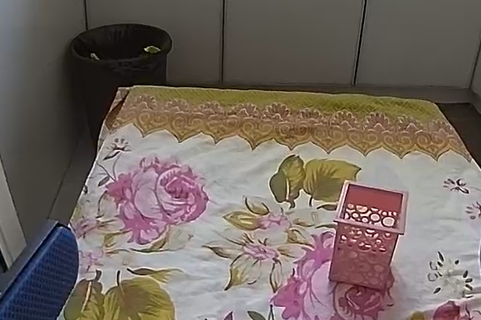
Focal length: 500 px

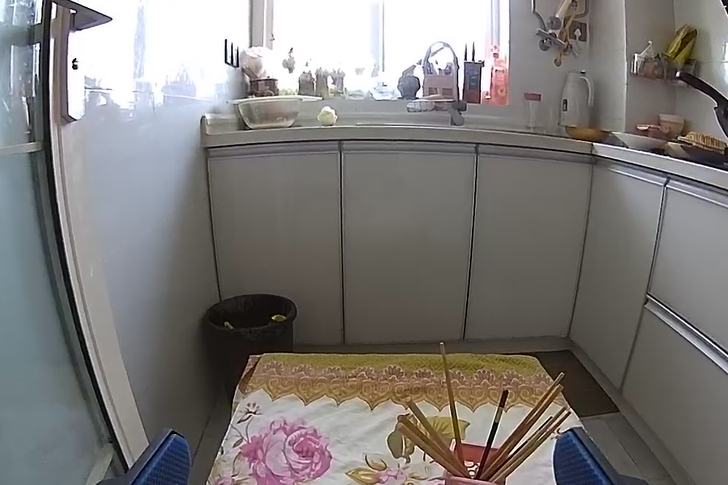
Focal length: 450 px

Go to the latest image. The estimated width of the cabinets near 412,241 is 39.7 cm.
